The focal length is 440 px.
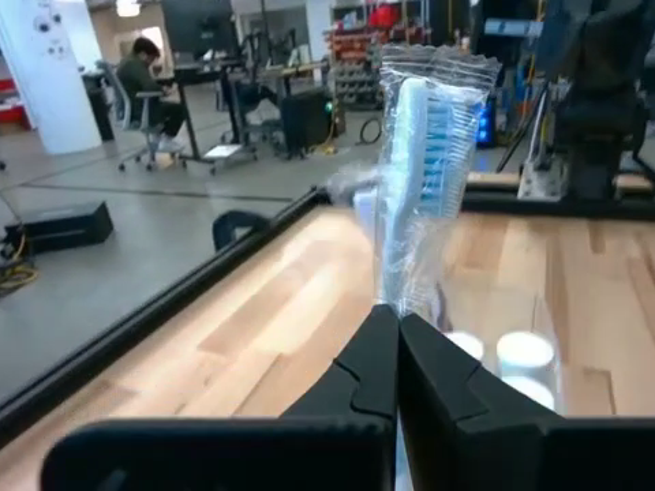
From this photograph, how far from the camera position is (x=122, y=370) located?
36.0cm

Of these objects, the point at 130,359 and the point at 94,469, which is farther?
the point at 130,359

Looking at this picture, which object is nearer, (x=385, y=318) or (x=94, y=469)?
(x=94, y=469)

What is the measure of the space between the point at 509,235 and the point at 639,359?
9.00 inches

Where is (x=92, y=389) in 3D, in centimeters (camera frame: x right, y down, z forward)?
(-17.9, 11.0, 34.4)

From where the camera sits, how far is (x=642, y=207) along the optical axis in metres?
0.495

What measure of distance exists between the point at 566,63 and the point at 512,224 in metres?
0.198

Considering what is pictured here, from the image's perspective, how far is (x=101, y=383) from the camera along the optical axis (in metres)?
0.349

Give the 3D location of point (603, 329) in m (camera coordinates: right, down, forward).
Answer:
(0.219, 0.067, 0.335)

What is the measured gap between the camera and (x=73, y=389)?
1.117 ft

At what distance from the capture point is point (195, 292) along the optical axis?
45.3 centimetres

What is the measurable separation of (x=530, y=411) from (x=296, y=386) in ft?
0.916

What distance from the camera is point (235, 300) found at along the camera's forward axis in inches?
17.54

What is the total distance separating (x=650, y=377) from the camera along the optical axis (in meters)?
0.285

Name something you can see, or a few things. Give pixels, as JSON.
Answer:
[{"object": "wrapped blue toothbrush", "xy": [420, 162]}]

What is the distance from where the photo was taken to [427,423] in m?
0.072

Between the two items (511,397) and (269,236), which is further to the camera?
(269,236)

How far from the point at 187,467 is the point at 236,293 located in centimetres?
42.9
